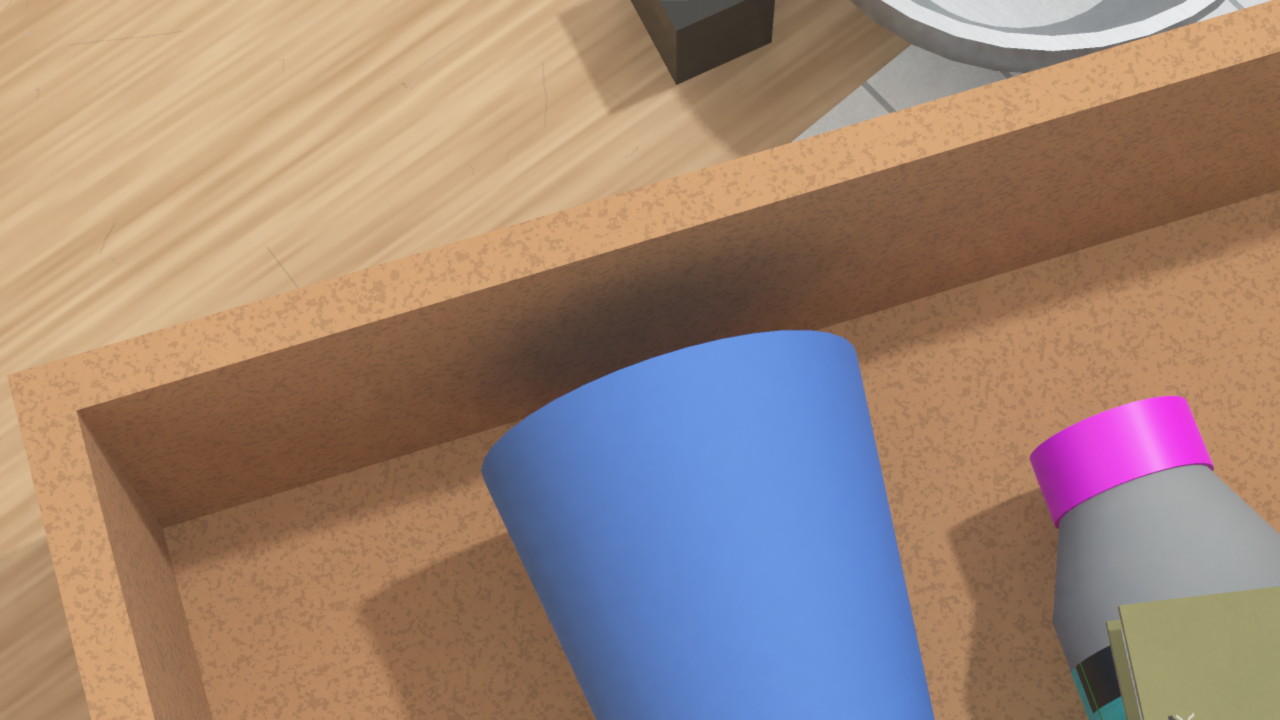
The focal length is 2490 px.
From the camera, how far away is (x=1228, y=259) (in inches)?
19.08

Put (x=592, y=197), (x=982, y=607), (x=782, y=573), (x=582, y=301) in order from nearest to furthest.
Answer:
(x=782, y=573), (x=582, y=301), (x=982, y=607), (x=592, y=197)

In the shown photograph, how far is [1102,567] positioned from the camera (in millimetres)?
428

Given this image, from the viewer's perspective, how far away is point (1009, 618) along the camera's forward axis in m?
0.462

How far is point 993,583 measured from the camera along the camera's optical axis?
1.523 ft

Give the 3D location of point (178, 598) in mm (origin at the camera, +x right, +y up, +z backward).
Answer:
(-85, -44, -461)

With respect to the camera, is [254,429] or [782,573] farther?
[254,429]

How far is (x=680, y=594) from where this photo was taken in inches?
15.77

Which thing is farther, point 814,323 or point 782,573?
point 814,323

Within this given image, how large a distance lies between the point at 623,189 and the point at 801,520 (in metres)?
0.114

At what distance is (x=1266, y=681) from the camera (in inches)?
15.30

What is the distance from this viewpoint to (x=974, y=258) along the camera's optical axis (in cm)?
47.1

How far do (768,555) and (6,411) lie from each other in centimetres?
16.6

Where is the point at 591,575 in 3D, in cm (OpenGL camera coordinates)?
(-0.8, -3.5, -40.9)

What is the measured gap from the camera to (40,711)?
0.463 metres

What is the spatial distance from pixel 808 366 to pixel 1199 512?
73 mm

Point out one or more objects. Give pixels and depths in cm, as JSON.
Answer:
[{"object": "bottle", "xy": [1140, 530], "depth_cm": 42.7}]
